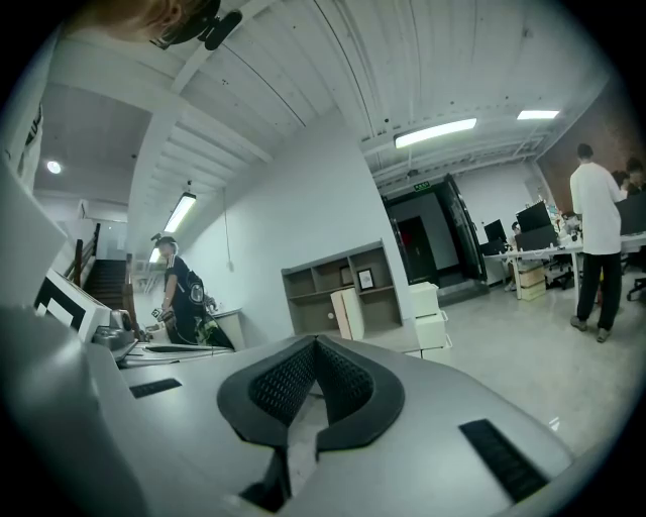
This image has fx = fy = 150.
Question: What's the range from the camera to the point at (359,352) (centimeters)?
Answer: 8.3 centimeters

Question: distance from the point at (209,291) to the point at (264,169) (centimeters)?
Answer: 203.1 centimeters

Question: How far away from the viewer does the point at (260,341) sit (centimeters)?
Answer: 160.1 centimeters

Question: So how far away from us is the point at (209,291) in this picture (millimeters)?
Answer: 2135 millimeters

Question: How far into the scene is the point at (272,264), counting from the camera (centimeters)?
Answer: 153.2 centimeters

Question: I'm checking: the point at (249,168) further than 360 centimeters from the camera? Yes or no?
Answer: no

